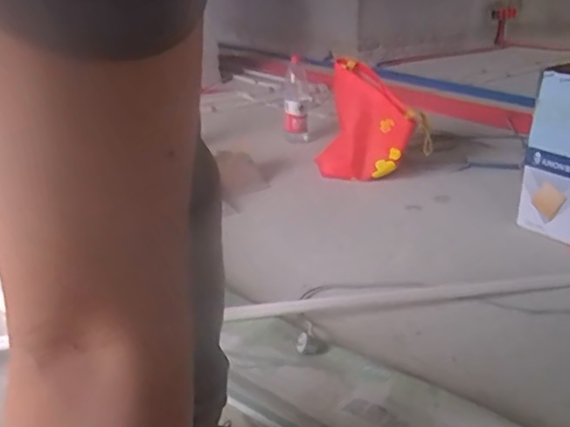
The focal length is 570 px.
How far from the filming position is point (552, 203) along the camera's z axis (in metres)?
1.395

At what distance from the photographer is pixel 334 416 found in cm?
79.4

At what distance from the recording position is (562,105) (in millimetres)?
1326

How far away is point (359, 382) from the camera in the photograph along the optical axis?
87.0 centimetres

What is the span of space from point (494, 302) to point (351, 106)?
91.9 cm

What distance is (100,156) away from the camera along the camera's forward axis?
229 mm

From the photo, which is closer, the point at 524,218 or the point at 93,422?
the point at 93,422

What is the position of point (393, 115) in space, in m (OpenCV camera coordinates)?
(0.345, -0.299, 1.782)

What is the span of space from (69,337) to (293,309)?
0.892 m

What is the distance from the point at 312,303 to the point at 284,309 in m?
0.059

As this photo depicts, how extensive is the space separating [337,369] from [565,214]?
0.813 meters

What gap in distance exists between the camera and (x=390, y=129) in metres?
1.791

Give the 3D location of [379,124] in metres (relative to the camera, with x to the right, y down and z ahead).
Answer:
(0.305, -0.275, 1.806)

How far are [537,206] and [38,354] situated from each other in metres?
1.392

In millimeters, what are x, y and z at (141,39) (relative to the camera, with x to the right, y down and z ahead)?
(-52, -64, 232)

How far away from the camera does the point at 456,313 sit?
1120 millimetres

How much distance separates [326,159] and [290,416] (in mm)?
1244

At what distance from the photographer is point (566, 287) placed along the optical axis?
1193mm

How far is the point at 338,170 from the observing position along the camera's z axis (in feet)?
6.155
